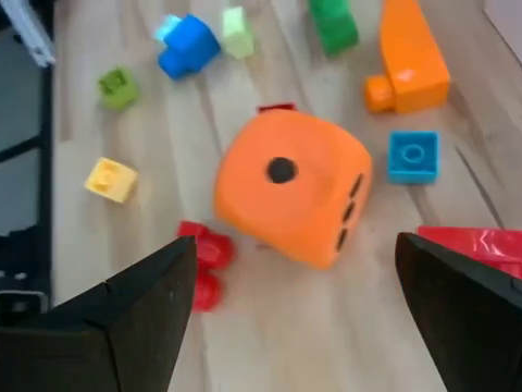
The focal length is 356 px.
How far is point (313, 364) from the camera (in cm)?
23.8
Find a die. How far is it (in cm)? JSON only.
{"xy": [295, 201], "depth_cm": 19.8}
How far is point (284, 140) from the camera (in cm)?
20.8
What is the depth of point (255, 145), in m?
0.211
